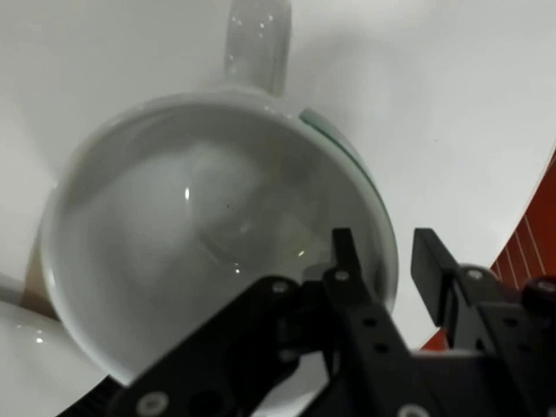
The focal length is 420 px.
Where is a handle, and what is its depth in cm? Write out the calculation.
Location: (258, 26)
Edge pixels: (225, 42), (288, 49)
Span in the image = sqrt((288 - 225)**2 + (49 - 42)**2) = 63 px
True span ~ 3.0 cm
Distance = focal length * true span / span in the image = 420 * 3.0 / 63 = 20.0 cm
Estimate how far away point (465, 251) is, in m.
0.230
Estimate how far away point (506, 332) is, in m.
0.094
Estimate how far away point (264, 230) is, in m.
0.223
